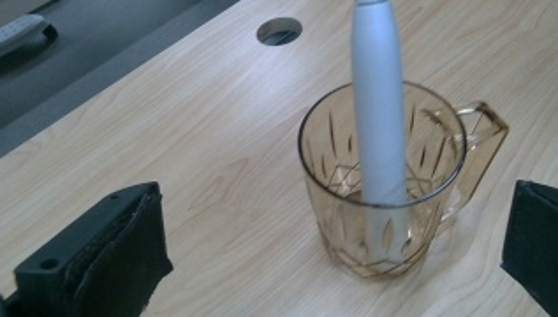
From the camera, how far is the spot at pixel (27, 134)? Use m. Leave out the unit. 1.327
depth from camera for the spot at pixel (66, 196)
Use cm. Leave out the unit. 32.4
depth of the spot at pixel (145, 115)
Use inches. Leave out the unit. 14.5
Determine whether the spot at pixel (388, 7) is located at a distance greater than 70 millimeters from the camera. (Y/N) Y
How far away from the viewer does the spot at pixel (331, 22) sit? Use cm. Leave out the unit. 40.5
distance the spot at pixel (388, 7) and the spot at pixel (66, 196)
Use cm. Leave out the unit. 29.2
